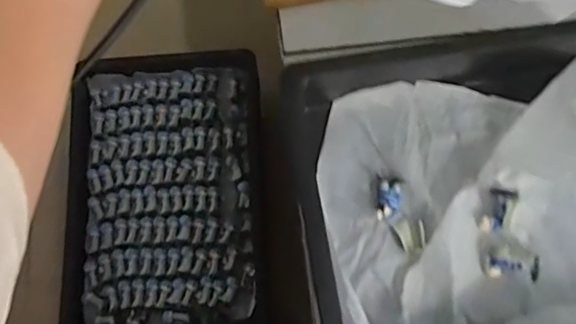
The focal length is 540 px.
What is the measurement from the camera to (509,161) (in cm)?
56.3

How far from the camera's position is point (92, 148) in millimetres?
1151

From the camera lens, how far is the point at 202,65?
46.84 inches

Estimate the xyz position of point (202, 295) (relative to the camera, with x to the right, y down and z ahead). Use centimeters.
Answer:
(-17.3, 26.2, 109.7)

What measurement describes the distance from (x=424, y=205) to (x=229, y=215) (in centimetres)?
63.7

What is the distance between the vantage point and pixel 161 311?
1088 mm

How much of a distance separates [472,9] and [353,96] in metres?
0.226

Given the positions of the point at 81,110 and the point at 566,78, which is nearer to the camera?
the point at 566,78

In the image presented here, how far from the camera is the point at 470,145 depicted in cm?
57.4

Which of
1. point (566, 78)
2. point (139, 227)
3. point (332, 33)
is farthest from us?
point (139, 227)

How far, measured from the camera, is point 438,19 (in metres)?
0.683

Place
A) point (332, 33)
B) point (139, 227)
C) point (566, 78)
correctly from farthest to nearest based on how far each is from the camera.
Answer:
point (139, 227) > point (332, 33) > point (566, 78)

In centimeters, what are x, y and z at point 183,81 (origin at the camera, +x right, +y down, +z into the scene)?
(-23.4, -18.1, 118.7)

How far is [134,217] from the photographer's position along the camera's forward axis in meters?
1.130

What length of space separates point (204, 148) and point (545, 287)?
30.18 inches

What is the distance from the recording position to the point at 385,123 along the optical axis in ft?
1.848

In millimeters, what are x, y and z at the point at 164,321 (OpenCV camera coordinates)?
(-245, 310, 1082)

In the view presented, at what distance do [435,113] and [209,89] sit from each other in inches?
27.54

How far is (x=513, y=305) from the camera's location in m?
0.533

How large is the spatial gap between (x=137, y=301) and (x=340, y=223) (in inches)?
26.39

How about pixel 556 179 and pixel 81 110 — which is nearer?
pixel 556 179

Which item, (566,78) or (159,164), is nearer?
(566,78)

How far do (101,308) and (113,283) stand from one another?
5.1 cm
